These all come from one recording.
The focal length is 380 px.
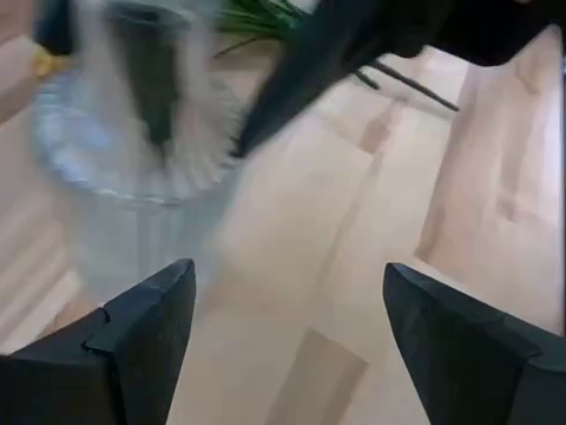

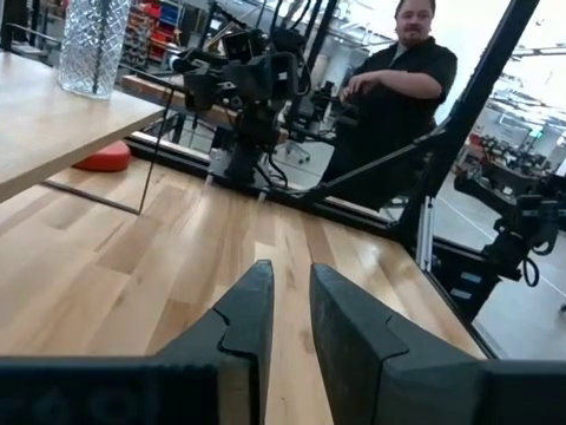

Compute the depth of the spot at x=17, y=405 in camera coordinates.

Approx. 0.034 metres.

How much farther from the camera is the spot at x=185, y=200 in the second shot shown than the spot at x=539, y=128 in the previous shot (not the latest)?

0.269 metres.

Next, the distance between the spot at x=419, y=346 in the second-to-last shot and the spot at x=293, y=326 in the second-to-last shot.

Approx. 0.099 metres.

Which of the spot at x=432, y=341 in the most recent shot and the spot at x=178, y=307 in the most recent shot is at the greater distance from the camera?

The spot at x=178, y=307 in the most recent shot.

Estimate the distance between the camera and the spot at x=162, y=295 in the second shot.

Approx. 0.382 metres.

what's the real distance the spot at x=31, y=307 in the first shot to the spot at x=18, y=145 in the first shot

Approx. 0.087 metres.

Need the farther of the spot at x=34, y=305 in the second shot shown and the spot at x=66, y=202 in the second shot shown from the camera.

The spot at x=66, y=202 in the second shot shown.

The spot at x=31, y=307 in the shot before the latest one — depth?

Approx. 0.150 metres.

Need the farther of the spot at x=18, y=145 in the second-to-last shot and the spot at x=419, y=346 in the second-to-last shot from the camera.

The spot at x=18, y=145 in the second-to-last shot.

